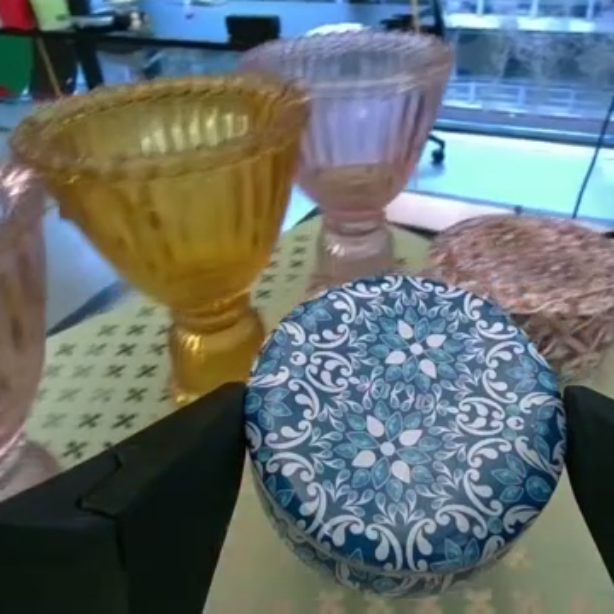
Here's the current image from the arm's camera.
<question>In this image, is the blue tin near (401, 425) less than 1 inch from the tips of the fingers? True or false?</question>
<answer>true</answer>
